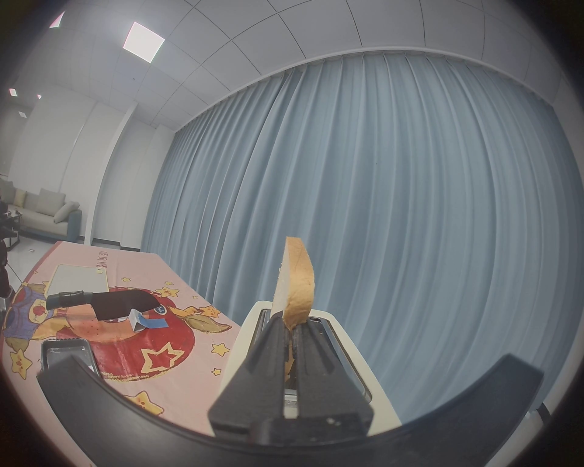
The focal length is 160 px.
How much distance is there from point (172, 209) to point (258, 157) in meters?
1.524

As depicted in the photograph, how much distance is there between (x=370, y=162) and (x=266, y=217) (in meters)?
0.653

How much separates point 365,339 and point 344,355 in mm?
603

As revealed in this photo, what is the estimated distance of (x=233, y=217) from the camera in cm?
107.2

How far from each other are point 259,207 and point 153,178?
128.83 inches

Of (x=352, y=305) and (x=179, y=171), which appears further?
(x=179, y=171)

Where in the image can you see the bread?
[295,285]

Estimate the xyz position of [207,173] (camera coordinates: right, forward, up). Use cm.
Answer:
(-85.1, 141.4, 60.1)

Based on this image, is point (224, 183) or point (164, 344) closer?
point (164, 344)

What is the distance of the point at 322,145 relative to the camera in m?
0.802

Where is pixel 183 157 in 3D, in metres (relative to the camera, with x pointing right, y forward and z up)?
(-1.644, 1.963, 1.152)

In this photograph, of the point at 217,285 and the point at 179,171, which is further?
the point at 179,171

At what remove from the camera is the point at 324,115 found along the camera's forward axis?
83.2 cm

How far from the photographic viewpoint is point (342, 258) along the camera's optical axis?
2.194ft

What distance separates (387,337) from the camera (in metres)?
0.519

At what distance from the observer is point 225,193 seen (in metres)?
1.187

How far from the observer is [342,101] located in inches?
30.17

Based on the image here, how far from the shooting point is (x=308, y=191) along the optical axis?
0.814 metres
